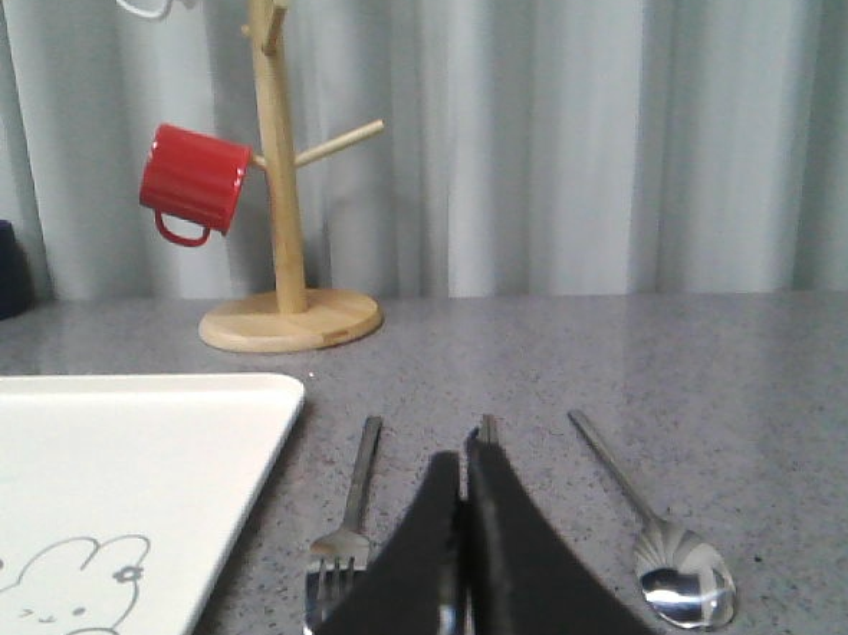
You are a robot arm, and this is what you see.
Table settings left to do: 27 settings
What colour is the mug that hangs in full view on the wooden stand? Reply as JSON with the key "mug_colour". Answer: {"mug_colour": "red"}
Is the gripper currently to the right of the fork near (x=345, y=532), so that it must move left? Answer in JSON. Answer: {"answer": true}
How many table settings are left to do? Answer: 27 settings
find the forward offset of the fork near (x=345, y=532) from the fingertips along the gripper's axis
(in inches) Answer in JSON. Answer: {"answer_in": 5.6}
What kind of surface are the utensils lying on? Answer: They are lying on a grey, speckled tabletop or counter.
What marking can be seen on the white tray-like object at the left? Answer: It has a simple line drawing of a cartoon face with a wavy, rounded outline.
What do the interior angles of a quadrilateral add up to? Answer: The interior angles of a quadrilateral add up to 360 degrees.
